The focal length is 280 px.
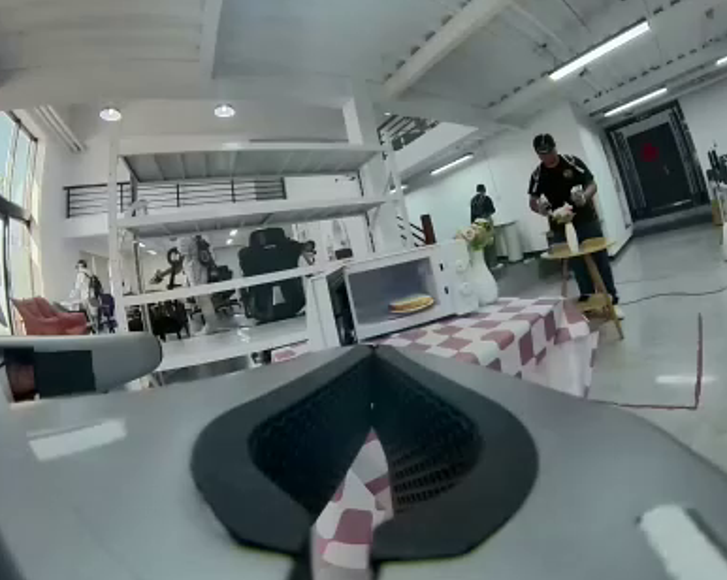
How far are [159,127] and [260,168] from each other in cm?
264.1

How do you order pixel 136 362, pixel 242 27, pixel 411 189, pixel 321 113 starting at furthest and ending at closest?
1. pixel 411 189
2. pixel 321 113
3. pixel 242 27
4. pixel 136 362

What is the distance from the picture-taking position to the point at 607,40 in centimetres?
143.9

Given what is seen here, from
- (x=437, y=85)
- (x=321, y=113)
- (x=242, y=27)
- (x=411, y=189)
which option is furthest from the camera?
(x=411, y=189)

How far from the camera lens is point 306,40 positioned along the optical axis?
5.883 ft

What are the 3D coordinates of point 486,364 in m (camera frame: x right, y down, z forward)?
(0.283, 0.184, 0.650)

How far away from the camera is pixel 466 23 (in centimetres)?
157.2

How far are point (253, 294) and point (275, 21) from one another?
2232 millimetres

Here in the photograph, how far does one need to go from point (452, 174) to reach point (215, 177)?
4425mm

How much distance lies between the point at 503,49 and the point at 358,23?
171.0cm

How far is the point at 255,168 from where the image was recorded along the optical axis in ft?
6.593

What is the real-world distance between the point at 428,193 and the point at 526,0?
4.072 metres

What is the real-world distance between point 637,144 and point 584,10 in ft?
12.966

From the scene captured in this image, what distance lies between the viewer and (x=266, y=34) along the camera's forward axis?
64.46 inches

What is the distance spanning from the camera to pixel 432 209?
5.454 meters

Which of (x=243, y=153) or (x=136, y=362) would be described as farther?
(x=243, y=153)

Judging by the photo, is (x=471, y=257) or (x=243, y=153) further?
(x=243, y=153)

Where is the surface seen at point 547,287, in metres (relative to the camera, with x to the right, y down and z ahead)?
(2.527, 0.073, 3.571)

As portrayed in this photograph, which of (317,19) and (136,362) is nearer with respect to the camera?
(136,362)

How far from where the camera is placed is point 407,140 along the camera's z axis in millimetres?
4865

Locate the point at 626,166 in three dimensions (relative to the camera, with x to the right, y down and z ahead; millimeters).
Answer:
(5269, -2102, 3986)

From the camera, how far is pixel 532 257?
448.8cm

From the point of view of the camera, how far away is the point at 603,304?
1837 mm
